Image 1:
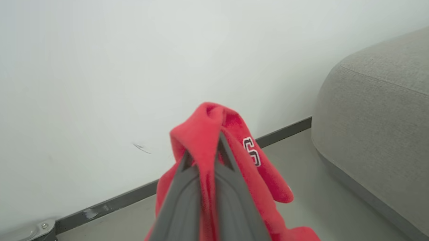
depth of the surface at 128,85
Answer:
0.544 meters
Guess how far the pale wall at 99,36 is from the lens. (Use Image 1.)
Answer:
0.473 meters
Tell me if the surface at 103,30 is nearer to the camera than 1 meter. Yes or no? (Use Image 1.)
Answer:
yes
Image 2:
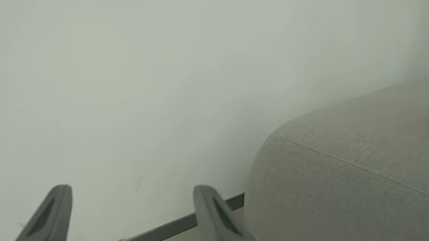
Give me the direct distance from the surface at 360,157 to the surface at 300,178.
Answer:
0.093 meters
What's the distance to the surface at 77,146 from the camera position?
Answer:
0.581 meters
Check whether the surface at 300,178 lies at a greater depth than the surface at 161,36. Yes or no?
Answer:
no
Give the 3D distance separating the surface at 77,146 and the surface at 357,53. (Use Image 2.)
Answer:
0.847 meters
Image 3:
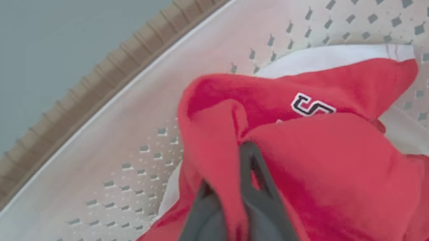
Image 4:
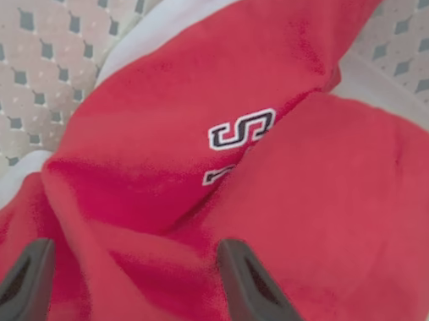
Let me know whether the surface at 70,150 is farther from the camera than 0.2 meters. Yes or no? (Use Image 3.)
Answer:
no
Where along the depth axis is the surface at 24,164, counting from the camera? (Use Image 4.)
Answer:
0.156 meters
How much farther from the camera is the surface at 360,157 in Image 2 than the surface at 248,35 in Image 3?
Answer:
0.336 meters
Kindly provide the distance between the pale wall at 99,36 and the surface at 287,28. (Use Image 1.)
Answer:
0.484 meters
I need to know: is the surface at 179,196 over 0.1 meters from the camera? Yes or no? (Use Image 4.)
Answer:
yes
